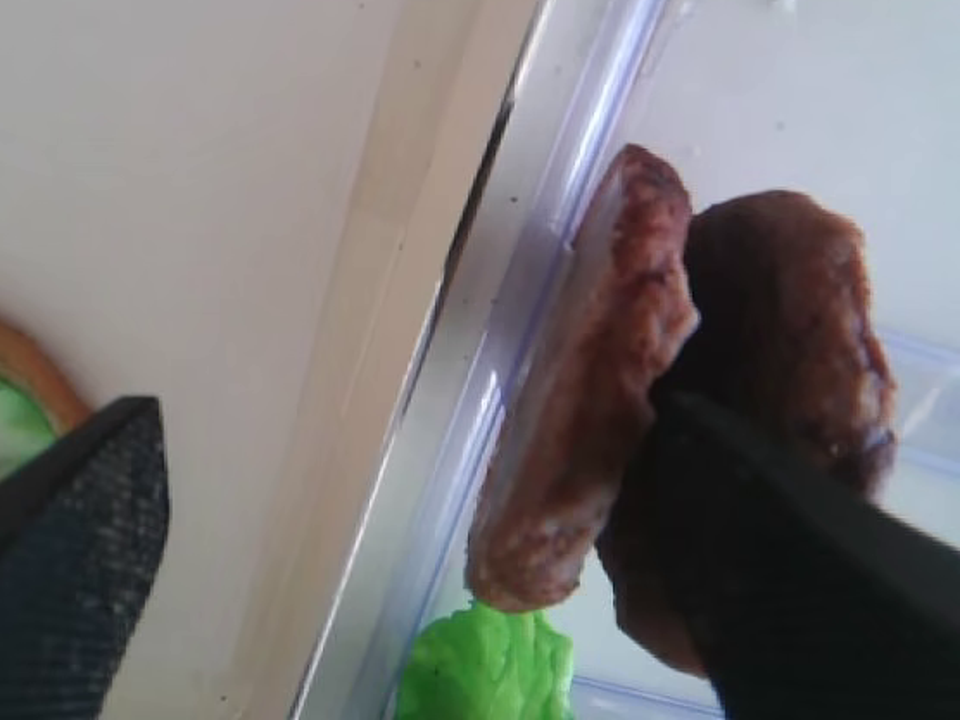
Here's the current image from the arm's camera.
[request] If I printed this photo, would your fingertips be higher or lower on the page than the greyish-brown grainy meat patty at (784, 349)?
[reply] lower
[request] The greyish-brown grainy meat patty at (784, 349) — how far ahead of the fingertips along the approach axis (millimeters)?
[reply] 12mm
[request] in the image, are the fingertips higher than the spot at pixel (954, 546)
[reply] yes
